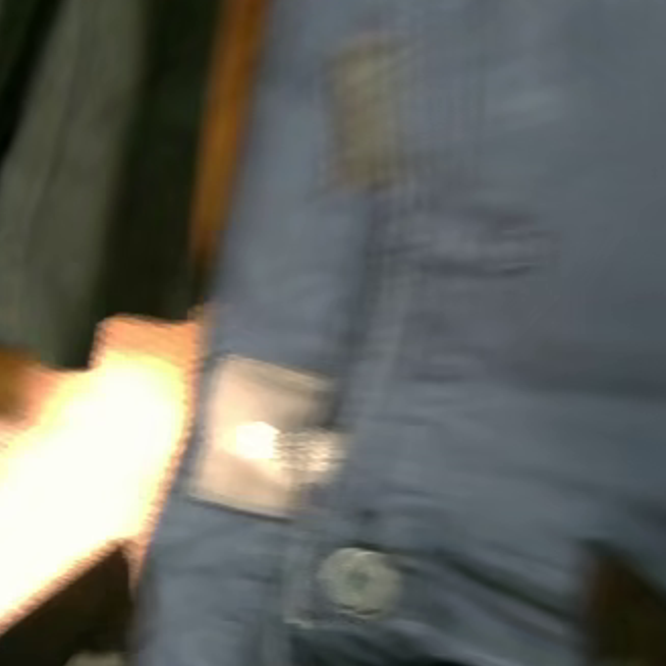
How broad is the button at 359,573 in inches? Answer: 0.9
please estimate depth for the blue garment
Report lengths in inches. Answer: 7.3
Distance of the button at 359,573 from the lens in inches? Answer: 7.6
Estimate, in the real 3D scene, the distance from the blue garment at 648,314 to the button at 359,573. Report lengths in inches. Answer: 4.4
